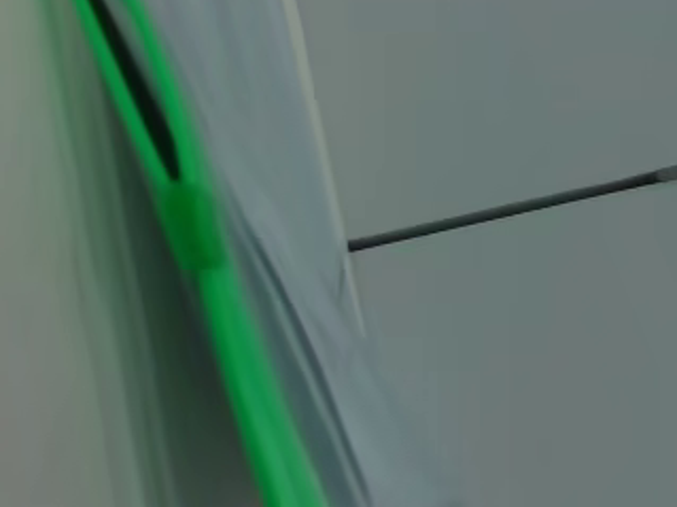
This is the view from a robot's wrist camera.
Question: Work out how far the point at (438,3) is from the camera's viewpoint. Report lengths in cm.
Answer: 48.2

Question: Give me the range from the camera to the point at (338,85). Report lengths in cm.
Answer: 48.4

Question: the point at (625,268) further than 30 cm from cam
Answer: Yep.

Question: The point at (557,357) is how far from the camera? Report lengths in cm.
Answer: 47.8

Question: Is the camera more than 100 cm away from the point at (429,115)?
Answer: Nope.

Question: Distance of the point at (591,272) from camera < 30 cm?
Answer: Nope.

